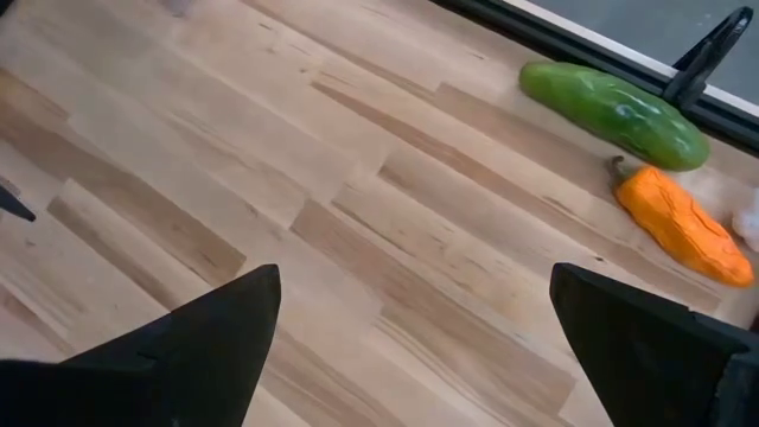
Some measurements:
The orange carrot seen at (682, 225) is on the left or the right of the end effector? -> I'd say right.
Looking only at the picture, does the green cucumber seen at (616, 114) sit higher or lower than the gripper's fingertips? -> In the picture, the green cucumber seen at (616, 114) appears higher than the gripper's fingertips.
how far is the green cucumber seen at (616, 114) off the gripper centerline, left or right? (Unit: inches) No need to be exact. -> I'd say 7 inches right.
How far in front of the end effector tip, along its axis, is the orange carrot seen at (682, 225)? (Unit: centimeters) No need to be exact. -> 18 centimeters ahead.
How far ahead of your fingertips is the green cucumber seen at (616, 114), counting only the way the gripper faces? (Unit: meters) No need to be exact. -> Close to 0.23 meters.
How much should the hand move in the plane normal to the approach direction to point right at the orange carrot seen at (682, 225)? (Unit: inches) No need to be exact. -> Shift 9 inches right and 2 inches down.
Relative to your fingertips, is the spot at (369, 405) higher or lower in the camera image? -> The spot at (369, 405) is lower in the camera image.
